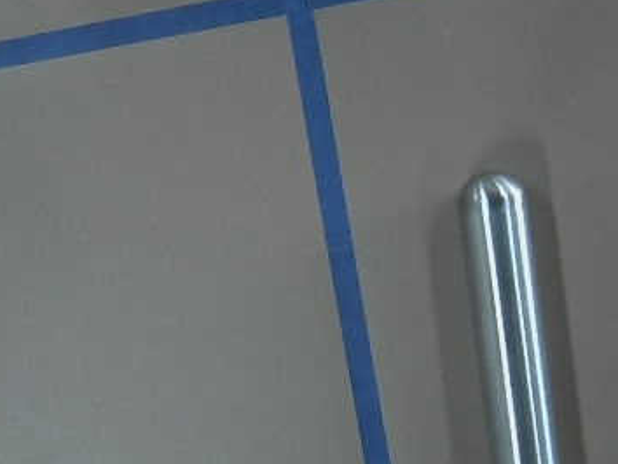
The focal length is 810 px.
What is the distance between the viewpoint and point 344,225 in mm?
301

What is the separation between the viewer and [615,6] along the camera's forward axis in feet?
0.929

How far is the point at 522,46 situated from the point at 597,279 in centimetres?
8.9

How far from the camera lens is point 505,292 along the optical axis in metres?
0.285

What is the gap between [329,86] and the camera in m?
0.294

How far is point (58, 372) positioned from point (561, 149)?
8.17 inches

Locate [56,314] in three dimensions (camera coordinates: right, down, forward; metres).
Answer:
(-0.097, 0.032, 0.313)

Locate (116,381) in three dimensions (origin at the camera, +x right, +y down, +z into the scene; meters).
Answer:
(-0.075, 0.058, 0.315)

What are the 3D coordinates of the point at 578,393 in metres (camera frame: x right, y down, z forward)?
(0.101, 0.060, 0.303)

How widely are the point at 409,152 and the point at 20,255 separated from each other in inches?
6.00

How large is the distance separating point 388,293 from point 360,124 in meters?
0.064

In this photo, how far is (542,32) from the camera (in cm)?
28.6

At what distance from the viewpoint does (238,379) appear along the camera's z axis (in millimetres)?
312

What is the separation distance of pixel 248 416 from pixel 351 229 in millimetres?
83

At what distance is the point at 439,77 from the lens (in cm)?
29.1

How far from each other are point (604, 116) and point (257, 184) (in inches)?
5.01

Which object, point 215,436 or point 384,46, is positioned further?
point 215,436

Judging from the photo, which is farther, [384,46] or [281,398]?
[281,398]

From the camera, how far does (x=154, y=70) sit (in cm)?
29.8

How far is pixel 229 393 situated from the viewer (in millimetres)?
313
